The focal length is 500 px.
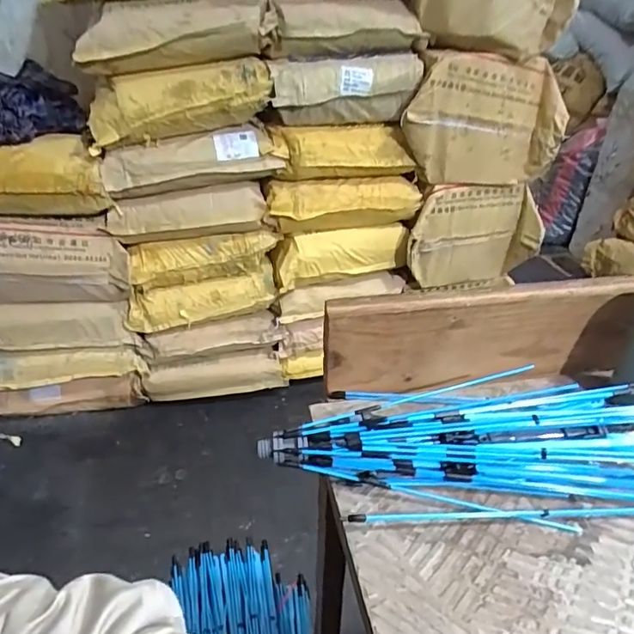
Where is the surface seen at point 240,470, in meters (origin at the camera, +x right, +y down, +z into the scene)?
(-0.199, 0.402, 1.320)

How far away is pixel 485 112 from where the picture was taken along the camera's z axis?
127.5 cm

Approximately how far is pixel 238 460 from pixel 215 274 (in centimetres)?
50.5

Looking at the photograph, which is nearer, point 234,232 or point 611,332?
point 611,332

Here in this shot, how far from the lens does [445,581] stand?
31.9 centimetres

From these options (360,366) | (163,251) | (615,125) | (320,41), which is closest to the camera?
(360,366)

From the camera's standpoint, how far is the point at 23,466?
4.288ft

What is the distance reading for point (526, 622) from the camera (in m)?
0.30

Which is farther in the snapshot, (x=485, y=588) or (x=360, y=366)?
(x=360, y=366)

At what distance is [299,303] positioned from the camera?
4.810ft

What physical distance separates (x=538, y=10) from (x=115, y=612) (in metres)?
1.35

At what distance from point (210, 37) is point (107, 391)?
0.97 m

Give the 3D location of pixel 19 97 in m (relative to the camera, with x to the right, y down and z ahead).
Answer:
(-0.652, -0.481, 1.102)

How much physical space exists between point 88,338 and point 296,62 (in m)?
0.88

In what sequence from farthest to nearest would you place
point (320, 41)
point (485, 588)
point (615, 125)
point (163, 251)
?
point (615, 125)
point (163, 251)
point (320, 41)
point (485, 588)

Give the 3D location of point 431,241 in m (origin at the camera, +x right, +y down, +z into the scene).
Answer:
(0.322, -0.211, 1.414)

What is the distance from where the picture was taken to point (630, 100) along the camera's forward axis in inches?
78.85

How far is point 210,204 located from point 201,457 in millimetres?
683

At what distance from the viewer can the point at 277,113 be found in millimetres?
1228

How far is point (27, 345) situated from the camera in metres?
1.29

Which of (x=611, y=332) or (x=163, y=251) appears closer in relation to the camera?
(x=611, y=332)

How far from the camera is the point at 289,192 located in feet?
4.26

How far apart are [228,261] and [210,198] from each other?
174 millimetres
